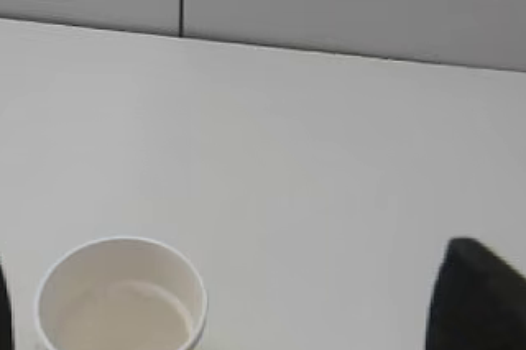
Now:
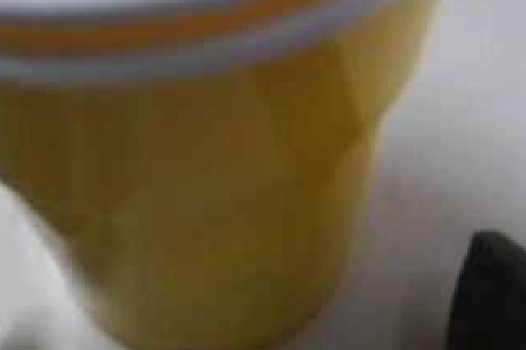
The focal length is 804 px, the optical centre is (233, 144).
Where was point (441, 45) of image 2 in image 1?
[218, 343]
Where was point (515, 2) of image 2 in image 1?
[245, 325]
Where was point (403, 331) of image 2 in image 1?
out of view
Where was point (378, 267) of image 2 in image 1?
out of view
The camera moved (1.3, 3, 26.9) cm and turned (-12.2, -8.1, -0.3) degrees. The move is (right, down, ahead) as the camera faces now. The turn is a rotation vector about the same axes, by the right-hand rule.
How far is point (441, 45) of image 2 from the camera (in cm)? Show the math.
Match in image 1: (218, 343)
Lens distortion: small
Corrected for the turn = (218, 343) rotated by (12.2, 8.1, 0.3) degrees = (331, 169)
Shift in y = 169 − 45 = 124 px
Pixels from centre = 169 − 144 = 25 px
Depth = (focal length × move down − pixels from centre × move ahead) / shift = (804 × 3 − 25 × 26.9) / 124 = (2412 − 672.5) / 124 = 1739.5 / 124 = 14.0 cm
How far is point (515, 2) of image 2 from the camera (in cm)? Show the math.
Match in image 1: (245, 325)
Lens distortion: small
Corrected for the turn = (245, 325) rotated by (12.2, 8.1, 0.3) degrees = (358, 152)
Shift in x = 358 − 515 = -157 px
Pixels from centre = 358 − 233 = 125 px
Depth = (focal length × move right − pixels from centre × move ahead) / shift = (804 × 1.3 − 125 × 26.9) / (-157) = (1045.2 − 3362.5) / (-157) = -2317.3 / (-157) = 14.8 cm
